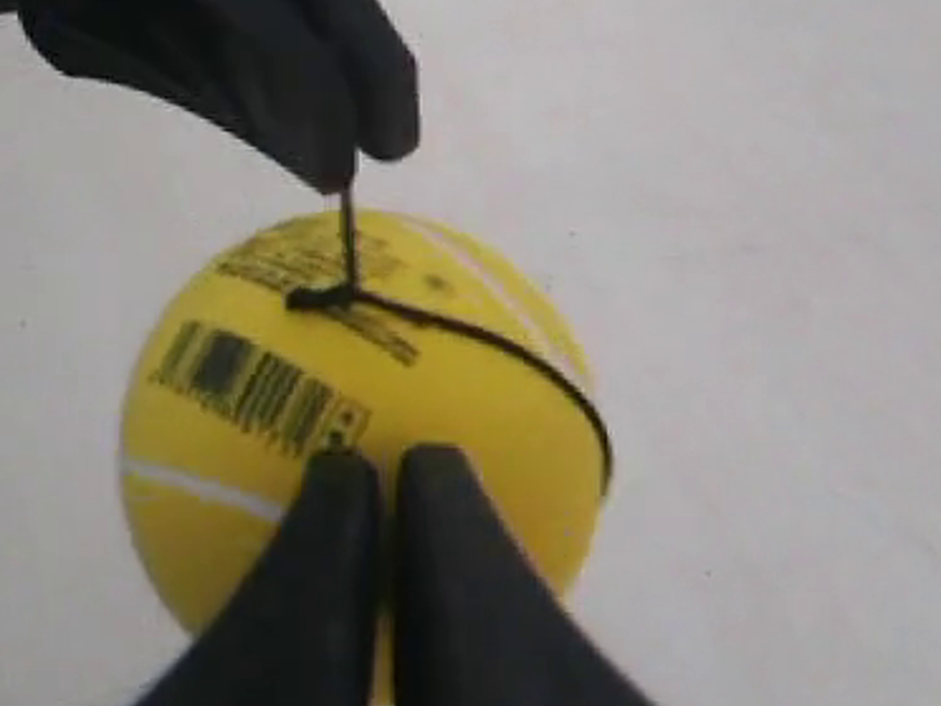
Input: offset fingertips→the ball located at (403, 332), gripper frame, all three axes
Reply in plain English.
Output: Reaching the ball located at (403, 332) means the fingers travel 0.001 m right, 0.019 m up and 0.006 m forward.
